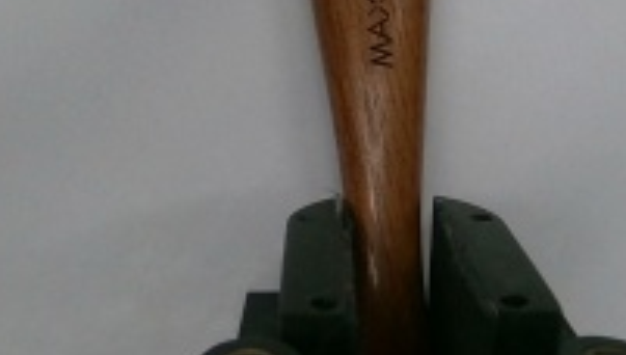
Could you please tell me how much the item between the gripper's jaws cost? I'm sorry, but the photo doesn't show what it cost.
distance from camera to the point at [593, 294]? 11.8cm
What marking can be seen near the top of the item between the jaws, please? Dark lettering, partly cut off, beginning "MA".
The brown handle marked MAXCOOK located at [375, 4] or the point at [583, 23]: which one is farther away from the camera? The point at [583, 23]
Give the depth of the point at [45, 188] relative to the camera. 11.6cm
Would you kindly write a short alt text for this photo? A brown handle sits between two dark gripper jaws against a plain pale grey background.
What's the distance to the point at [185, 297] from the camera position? 11.4cm
